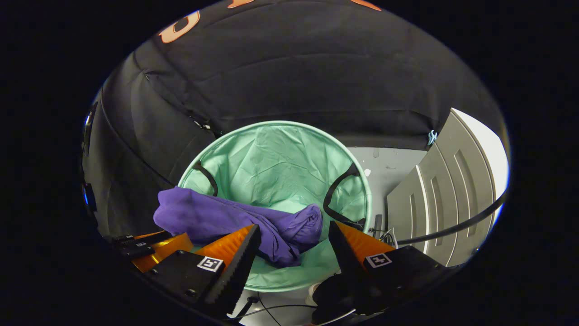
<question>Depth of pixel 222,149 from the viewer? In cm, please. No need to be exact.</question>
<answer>33 centimetres</answer>
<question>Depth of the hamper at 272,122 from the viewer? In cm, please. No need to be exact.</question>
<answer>33 centimetres</answer>
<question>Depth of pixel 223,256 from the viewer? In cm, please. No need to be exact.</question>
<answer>8 centimetres</answer>
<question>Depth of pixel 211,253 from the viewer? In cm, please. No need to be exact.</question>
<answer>8 centimetres</answer>
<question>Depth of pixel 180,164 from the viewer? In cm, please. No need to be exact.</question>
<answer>71 centimetres</answer>
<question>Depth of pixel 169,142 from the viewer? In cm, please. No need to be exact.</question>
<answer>61 centimetres</answer>
